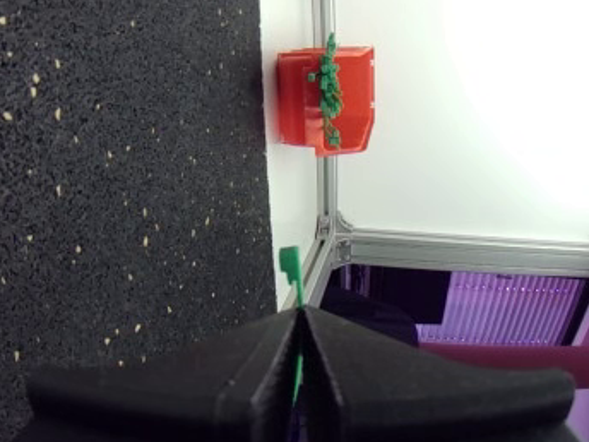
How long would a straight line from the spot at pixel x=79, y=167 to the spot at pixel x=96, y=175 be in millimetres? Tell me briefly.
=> About 15mm, straight-line.
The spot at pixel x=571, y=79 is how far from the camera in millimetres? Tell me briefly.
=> Roughly 637mm from the viewpoint.
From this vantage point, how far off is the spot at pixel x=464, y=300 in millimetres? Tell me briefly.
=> 2755mm or so.
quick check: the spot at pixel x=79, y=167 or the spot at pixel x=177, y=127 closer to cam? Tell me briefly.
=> Looks like the spot at pixel x=79, y=167.
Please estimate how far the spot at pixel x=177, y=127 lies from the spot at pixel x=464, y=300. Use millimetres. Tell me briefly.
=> About 2930mm apart.
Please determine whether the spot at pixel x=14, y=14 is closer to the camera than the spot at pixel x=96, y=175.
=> Yep
